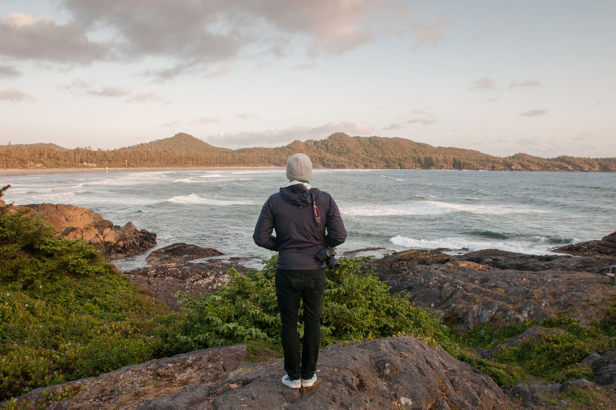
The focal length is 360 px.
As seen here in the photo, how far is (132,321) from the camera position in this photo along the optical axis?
6641 millimetres

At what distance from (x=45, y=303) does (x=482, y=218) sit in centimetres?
3122

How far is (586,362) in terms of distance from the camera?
6.06 m

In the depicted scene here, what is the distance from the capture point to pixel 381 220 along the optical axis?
99.0ft

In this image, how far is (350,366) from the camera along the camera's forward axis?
12.6ft

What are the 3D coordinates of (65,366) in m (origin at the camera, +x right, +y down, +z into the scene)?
(-3.13, 2.08, 4.61)

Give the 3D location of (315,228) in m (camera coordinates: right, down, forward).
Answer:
(0.08, 0.24, 3.57)

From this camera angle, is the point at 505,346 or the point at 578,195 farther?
the point at 578,195

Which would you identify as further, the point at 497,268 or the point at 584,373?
the point at 497,268

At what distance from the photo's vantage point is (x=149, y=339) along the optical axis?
5.42 m

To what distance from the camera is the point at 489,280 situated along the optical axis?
10.8 metres

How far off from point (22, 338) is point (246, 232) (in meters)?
19.4

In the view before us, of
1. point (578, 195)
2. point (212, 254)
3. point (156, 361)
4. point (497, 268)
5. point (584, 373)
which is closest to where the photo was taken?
point (156, 361)

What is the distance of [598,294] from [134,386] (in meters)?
10.2

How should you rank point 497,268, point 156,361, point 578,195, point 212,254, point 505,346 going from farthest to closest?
point 578,195 > point 212,254 > point 497,268 > point 505,346 > point 156,361

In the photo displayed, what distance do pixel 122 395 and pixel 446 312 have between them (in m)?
8.14

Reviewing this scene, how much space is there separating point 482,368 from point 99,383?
534 cm

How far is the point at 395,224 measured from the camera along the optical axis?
2858 cm

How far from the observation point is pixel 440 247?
20.9 metres

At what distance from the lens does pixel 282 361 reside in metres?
4.39

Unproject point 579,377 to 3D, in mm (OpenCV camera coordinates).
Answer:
(4261, 2699, 5602)

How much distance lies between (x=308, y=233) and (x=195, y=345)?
2971 millimetres

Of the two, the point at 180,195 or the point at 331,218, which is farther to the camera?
the point at 180,195
